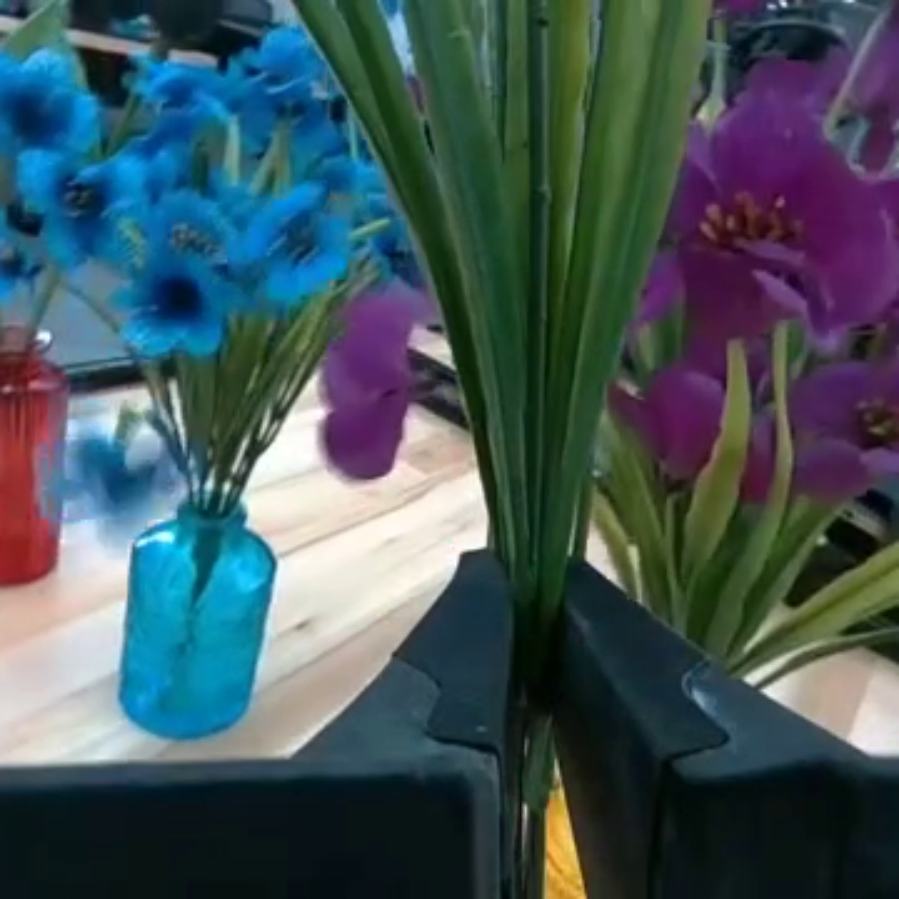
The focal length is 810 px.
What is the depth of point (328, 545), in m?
0.544
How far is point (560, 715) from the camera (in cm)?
8.8
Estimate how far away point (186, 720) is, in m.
0.367
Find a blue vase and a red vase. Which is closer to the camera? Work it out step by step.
Blue vase: pixel (201, 560), depth ≈ 34.5 cm
Red vase: pixel (11, 385), depth ≈ 39.2 cm
Comparison: 34.5 < 39.2
Closer: blue vase
